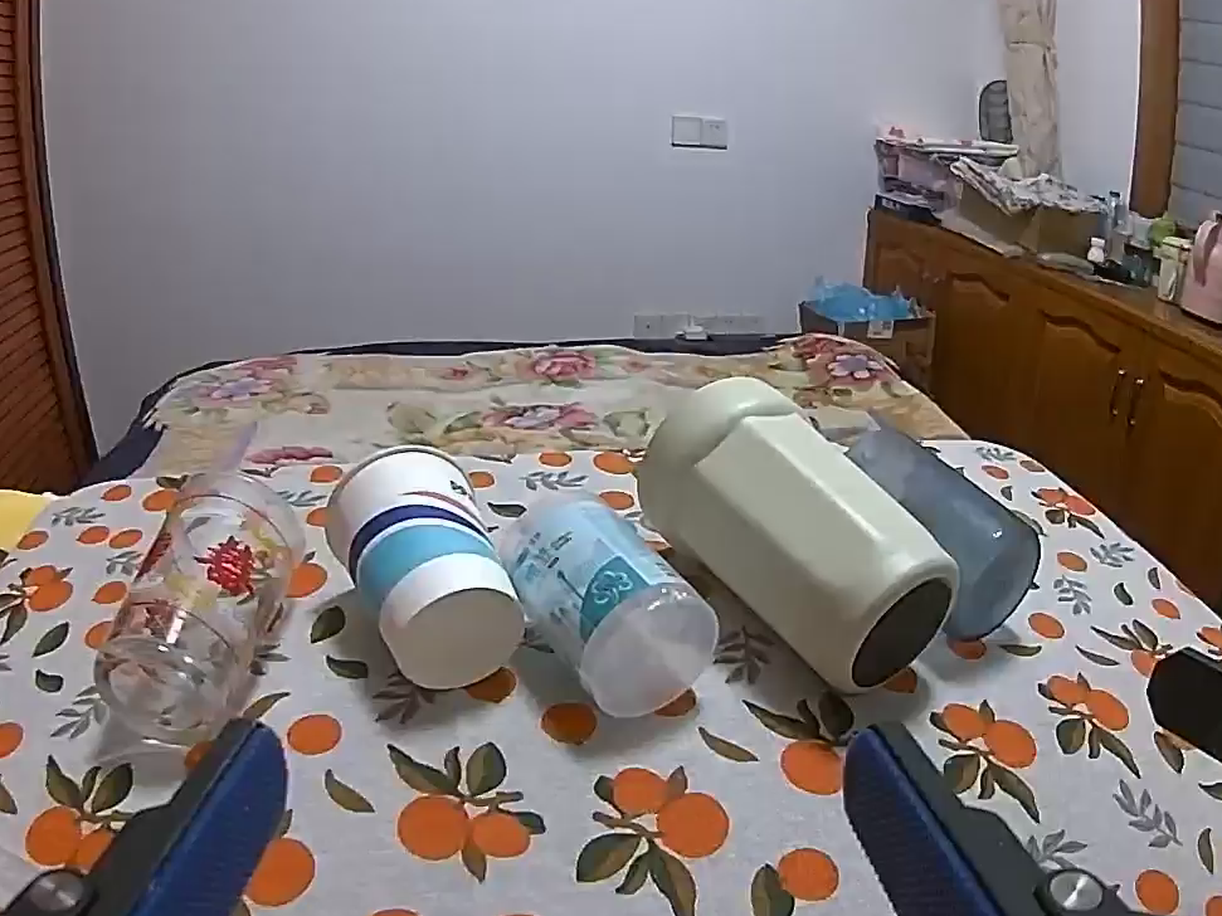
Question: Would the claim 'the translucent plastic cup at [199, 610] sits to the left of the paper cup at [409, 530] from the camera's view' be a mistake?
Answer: No.

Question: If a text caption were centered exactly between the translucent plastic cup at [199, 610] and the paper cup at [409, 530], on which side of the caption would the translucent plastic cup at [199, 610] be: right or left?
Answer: Left.

